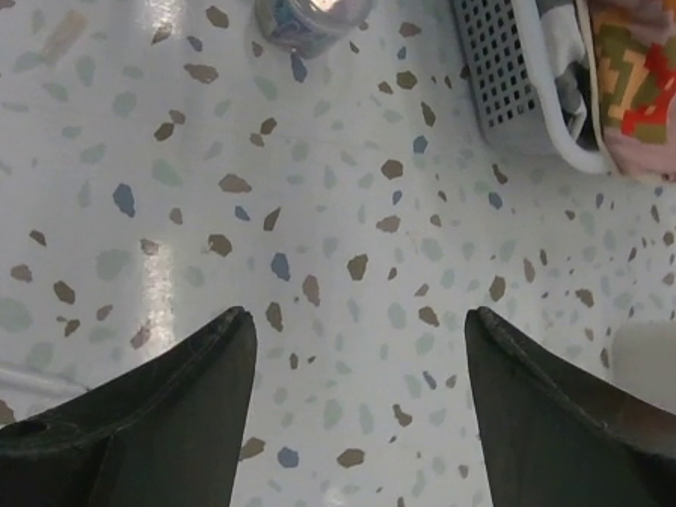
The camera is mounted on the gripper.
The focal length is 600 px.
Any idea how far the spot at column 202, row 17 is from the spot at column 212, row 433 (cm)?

32.7 cm

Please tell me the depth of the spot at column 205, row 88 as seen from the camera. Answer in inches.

14.7 in

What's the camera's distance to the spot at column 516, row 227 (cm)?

48.2 cm

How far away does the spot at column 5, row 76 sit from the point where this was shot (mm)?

322 mm

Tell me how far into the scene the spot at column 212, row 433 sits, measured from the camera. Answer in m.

0.111 m

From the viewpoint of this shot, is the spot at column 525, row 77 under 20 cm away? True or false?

false

